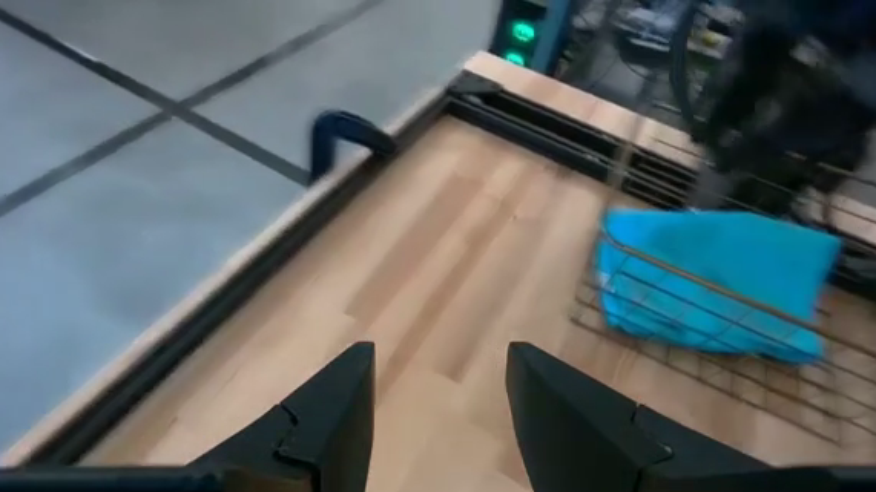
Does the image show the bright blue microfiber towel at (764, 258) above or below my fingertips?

above

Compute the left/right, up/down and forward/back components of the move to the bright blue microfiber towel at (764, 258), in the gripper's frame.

right by 304 millimetres, then down by 73 millimetres, then forward by 314 millimetres

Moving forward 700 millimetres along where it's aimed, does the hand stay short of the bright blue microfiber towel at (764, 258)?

nope

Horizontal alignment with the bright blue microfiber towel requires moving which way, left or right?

right

